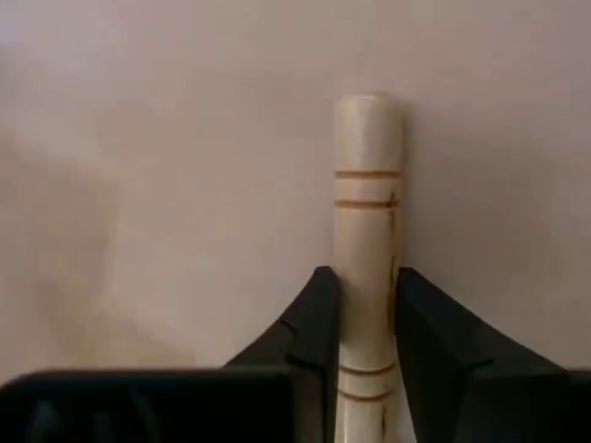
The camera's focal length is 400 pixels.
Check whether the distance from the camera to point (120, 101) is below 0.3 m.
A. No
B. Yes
B
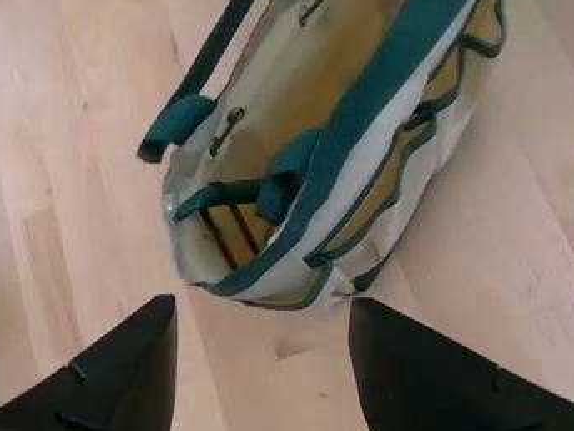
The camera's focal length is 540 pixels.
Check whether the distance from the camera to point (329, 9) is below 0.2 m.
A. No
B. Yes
A
